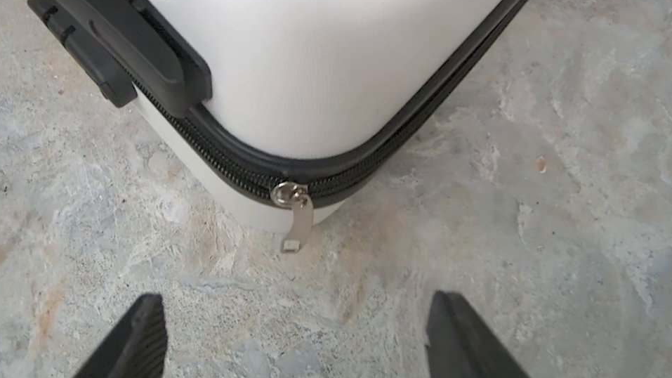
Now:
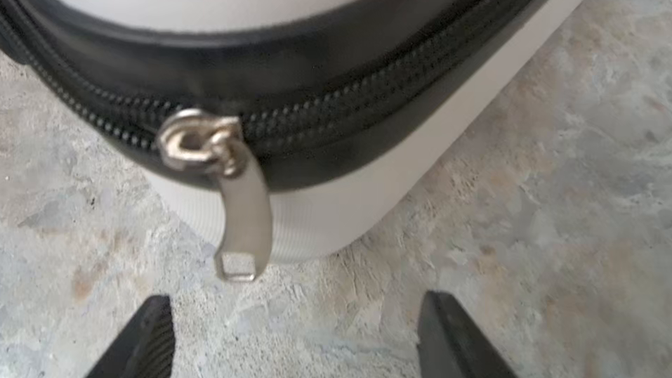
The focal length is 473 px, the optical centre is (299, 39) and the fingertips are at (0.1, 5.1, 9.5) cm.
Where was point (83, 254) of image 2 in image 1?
out of view
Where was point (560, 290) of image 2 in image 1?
[350, 238]
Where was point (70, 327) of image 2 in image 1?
out of view
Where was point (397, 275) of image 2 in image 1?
[246, 234]
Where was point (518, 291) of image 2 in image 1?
[324, 240]
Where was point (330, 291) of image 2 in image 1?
[198, 248]
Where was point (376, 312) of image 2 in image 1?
[229, 260]
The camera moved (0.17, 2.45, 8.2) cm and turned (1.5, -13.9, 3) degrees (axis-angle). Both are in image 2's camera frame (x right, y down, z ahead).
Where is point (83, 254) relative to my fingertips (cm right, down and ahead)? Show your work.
Match in image 1: out of view, so can't triangulate
Depth by eye ~ 21.0 cm
Right of the camera ~ -9.6 cm
Down from the camera ~ 8.9 cm
Offset = (right, down, depth) - fingertips = (-9.6, 8.9, 21.0) - (0.1, 5.1, 9.5) = (-9.7, 3.8, 11.5) cm
Between the fingers? no
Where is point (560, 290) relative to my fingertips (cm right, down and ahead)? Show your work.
Match in image 1: (350, 238)
Lens distortion: small
Without the rotation = (350, 238) rotated by (-1.5, 13.9, -3) degrees = (485, 259)
Disparity in x = 485 - 560 = -75 px
Pixels from centre = 485 - 299 = 186 px
Depth = (focal length * move right - pixels from centre * move ahead) / disparity = (473 * 0.17 - 186 * 8.2) / (-75) = (80.41 - 1525.2) / (-75) = -1444.79 / (-75) = 19.3 cm
Right of the camera ~ 10.7 cm
Down from the camera ~ 9.5 cm
Offset = (right, down, depth) - fingertips = (10.7, 9.5, 19.3) - (0.1, 5.1, 9.5) = (10.6, 4.4, 9.8) cm
Between the fingers? no
